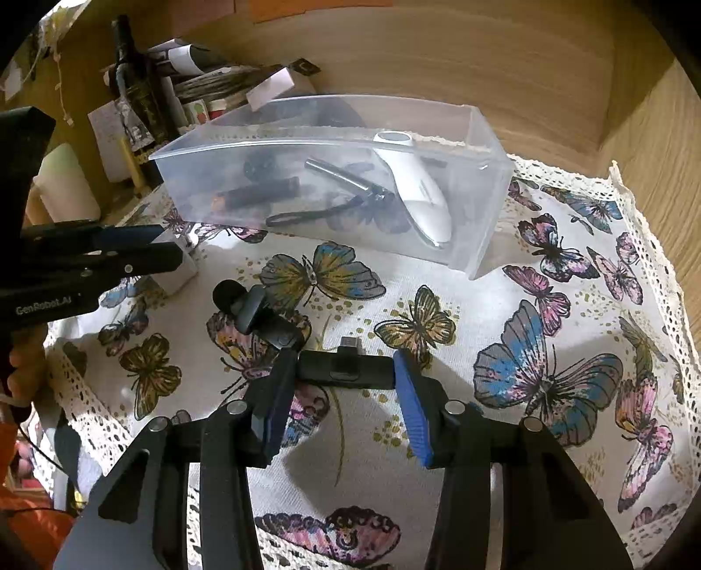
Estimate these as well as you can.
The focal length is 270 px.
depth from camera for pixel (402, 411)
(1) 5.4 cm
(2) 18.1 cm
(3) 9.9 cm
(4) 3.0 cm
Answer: 3
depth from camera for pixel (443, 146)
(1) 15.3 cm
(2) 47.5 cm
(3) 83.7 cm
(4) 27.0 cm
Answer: 4
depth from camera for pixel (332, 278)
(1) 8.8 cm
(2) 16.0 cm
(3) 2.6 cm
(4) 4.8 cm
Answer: 2
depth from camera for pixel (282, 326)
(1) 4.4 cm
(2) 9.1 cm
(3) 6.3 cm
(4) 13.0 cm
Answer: 4
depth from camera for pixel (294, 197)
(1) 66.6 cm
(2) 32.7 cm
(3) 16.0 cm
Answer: 3
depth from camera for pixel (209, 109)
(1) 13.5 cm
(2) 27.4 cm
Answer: 2
